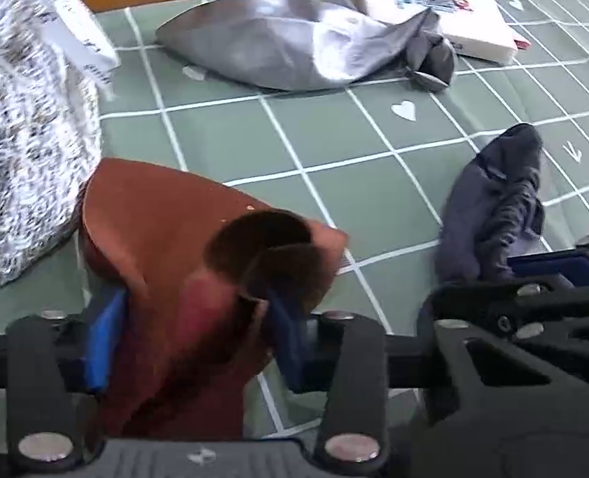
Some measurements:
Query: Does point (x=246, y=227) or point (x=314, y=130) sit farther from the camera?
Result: point (x=314, y=130)
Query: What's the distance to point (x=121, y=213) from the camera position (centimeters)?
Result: 16.0
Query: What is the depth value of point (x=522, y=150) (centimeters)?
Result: 20.1
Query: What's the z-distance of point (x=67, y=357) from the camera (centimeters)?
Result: 8.0
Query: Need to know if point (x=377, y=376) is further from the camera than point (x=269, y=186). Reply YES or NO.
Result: NO
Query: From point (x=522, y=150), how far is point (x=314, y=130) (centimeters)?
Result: 9.2
